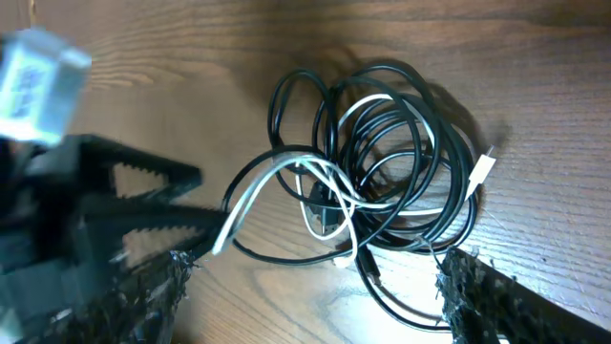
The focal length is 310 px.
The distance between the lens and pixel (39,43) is 0.119 meters.
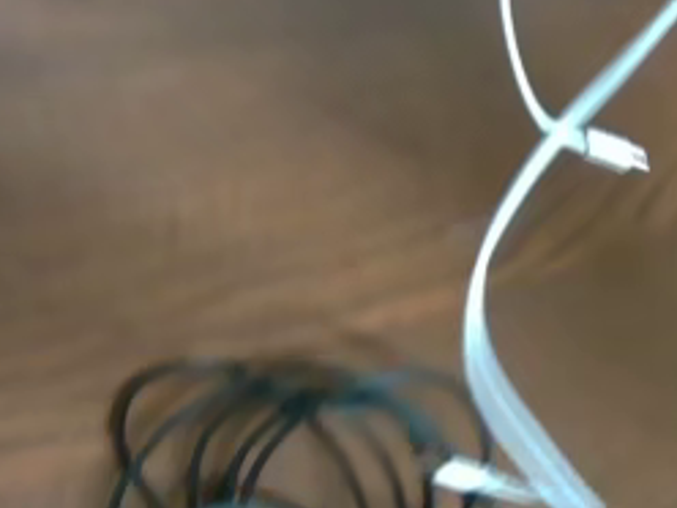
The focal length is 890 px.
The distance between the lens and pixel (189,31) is 0.534 meters.
